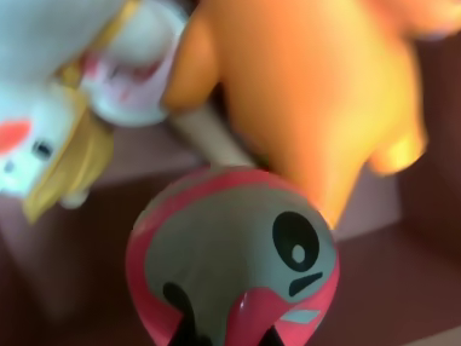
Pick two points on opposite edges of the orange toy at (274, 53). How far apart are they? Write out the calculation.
True span ~ 8.6 cm
Edges: (190, 18), (421, 114)
Apparent span = sqrt((421 - 190)**2 + (114 - 18)**2) = 250 px
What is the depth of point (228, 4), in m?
0.120
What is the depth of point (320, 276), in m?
0.097
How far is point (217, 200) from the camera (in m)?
0.094
